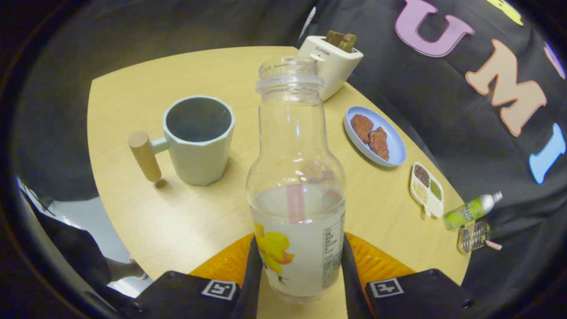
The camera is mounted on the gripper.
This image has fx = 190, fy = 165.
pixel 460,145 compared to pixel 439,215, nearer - pixel 439,215
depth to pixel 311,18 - 78.5 cm
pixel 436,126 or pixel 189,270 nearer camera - pixel 189,270
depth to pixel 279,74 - 9.9 cm
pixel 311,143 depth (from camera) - 10.4 cm
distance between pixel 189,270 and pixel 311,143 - 23.9 cm
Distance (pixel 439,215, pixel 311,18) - 118.8 cm
